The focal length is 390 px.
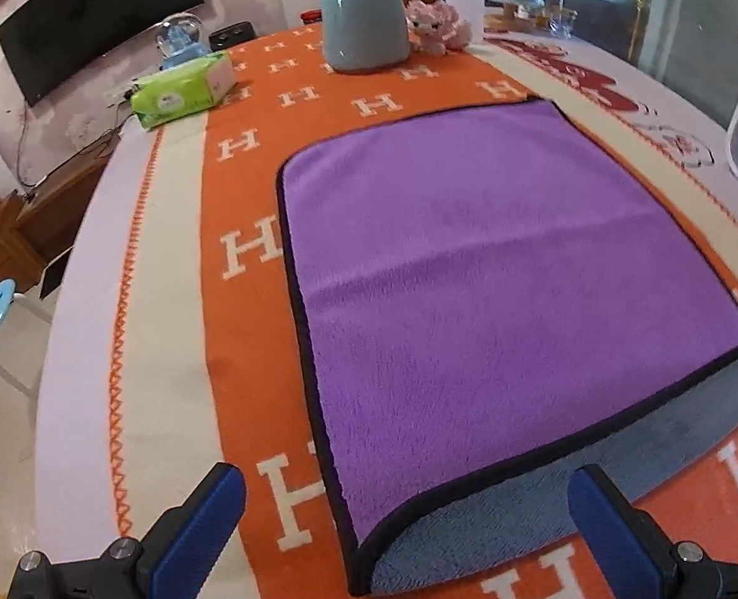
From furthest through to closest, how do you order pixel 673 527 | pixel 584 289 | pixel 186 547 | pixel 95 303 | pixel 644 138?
pixel 644 138, pixel 95 303, pixel 584 289, pixel 673 527, pixel 186 547

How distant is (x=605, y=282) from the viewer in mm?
206

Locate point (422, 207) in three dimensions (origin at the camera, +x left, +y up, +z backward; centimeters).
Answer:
(-3.6, 6.4, -26.0)

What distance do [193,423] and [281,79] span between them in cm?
49.2

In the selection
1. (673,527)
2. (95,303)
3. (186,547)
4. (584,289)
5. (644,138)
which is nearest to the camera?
(186,547)

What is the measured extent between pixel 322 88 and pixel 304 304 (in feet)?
1.144

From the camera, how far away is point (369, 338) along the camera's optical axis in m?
0.203

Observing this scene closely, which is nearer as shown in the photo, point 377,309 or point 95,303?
point 377,309

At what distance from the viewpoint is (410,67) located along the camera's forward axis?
45.3cm

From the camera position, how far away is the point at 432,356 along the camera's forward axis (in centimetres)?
19.2

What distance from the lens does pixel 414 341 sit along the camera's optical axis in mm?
198

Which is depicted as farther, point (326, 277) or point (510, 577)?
point (326, 277)

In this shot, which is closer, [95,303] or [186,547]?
[186,547]

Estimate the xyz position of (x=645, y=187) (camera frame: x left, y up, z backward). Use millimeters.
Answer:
(-231, 107, -260)

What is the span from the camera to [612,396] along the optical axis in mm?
163

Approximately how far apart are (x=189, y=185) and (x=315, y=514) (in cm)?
32.2

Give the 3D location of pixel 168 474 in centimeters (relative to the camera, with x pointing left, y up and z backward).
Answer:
(11.2, -9.0, -17.4)

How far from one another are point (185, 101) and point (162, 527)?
1.820ft

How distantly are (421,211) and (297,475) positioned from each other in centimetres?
18.3

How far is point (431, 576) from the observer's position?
121 mm

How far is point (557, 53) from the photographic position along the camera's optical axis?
19.84 inches

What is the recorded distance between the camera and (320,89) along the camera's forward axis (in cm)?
43.6

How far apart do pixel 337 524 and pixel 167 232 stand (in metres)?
0.273
